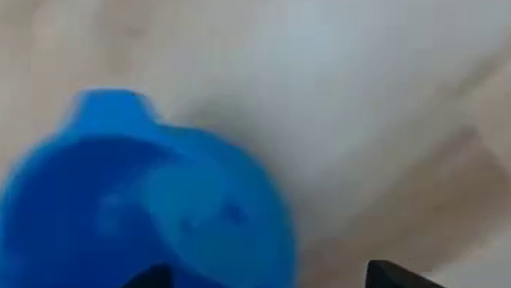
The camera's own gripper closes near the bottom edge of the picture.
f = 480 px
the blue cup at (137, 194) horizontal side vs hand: left
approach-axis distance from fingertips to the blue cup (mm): 51
